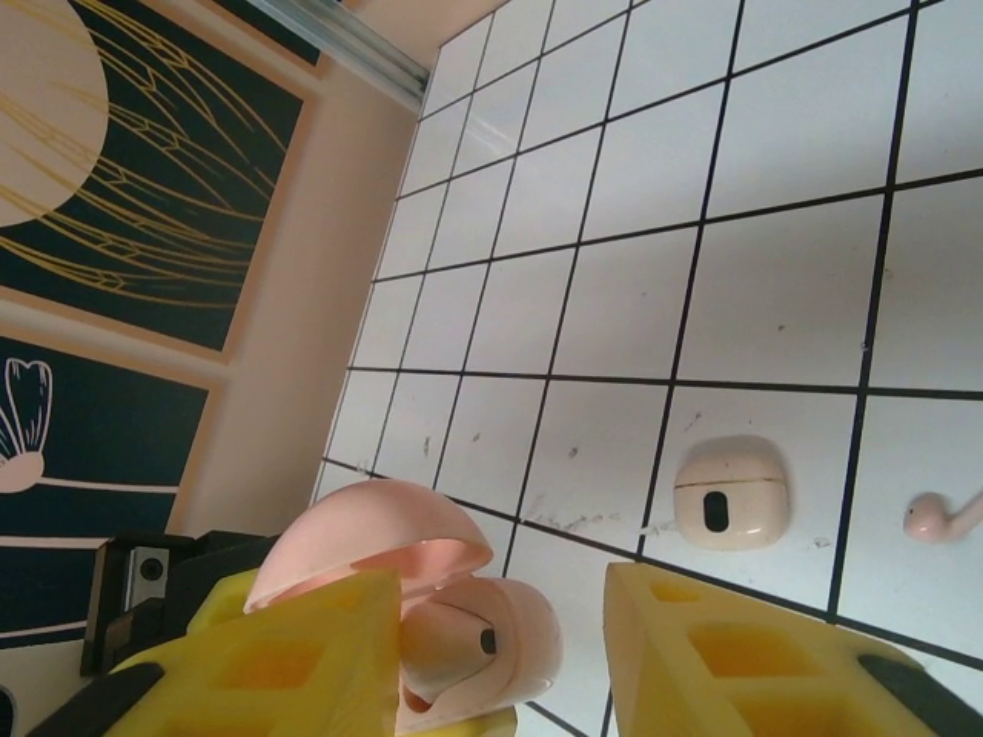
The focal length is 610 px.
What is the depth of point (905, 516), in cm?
24.3
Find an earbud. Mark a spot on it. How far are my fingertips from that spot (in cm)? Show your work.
Where the fingertips would meet: at (504, 598), depth ≈ 9.3 cm
Earbud: at (930, 522), depth ≈ 23.6 cm
Forward = object depth - fingertip depth = 23.6 - 9.3 = 14.3 cm
Right of the fingertips ≈ 17.0 cm
Down from the fingertips ≈ 2.4 cm
Total distance = sqrt(forward^2 + right^2 + down^2) = sqrt(14.3^2 + 17.0^2 + 2.4^2) = 22.3 cm
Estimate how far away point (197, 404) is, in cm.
63.6
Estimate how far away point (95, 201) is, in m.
0.576
